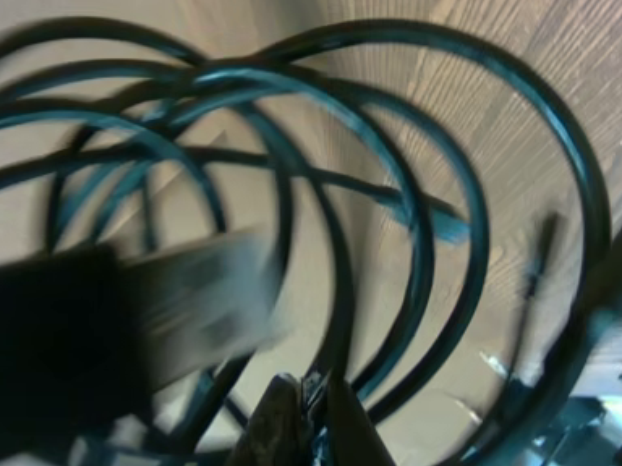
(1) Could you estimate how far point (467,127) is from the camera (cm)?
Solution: Approximately 46.0 cm.
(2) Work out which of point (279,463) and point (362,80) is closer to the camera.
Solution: Point (279,463) is closer to the camera.
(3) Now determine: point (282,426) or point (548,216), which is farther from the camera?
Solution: Point (548,216) is the farther one.
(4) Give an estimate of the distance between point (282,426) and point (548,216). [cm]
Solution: My estimate is 46.4 cm.
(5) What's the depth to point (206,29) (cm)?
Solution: Somewhere near 71.1 cm.
